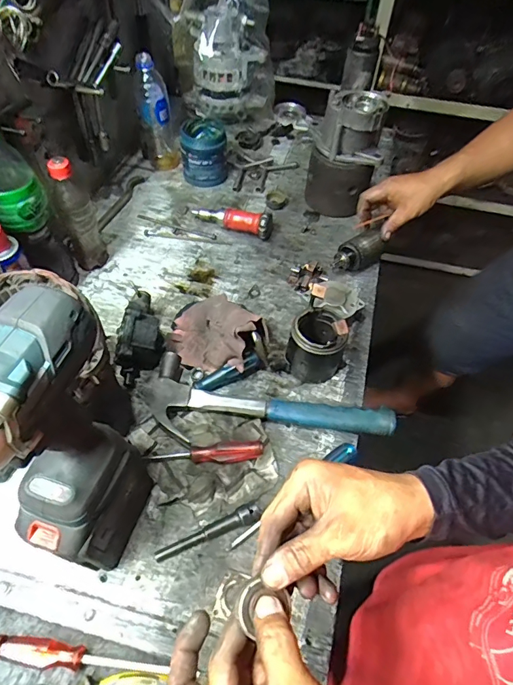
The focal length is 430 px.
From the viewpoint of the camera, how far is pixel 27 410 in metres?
0.255

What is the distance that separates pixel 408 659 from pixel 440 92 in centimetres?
166.6

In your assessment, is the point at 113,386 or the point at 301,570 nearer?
the point at 301,570

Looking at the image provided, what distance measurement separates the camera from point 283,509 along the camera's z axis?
1.046 feet

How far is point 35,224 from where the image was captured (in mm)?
600

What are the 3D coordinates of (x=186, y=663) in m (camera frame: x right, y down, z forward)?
(-0.046, 0.214, 0.285)

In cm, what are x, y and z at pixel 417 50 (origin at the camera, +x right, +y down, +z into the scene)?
(54.3, -98.8, 144.5)

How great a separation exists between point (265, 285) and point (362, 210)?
22.1 cm

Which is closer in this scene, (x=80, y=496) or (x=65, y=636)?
(x=80, y=496)

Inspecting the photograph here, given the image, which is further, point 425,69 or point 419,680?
point 425,69

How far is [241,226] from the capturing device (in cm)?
80.8

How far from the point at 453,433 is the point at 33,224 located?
1497 millimetres

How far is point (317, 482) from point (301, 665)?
0.360 ft

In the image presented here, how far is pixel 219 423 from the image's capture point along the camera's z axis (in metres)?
0.584

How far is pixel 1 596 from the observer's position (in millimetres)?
470

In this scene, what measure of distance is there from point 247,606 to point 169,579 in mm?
223

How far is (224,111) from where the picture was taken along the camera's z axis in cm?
102.8

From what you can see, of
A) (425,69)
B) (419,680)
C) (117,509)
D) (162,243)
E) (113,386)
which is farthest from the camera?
(425,69)

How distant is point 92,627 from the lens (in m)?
0.459

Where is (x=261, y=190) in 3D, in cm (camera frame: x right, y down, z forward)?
(1.0, -31.8, 89.8)

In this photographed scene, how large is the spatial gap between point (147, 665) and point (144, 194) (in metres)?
0.794

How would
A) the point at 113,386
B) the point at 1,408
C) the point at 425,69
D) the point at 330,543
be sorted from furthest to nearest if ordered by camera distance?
the point at 425,69, the point at 113,386, the point at 330,543, the point at 1,408

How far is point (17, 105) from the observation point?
60.8 centimetres
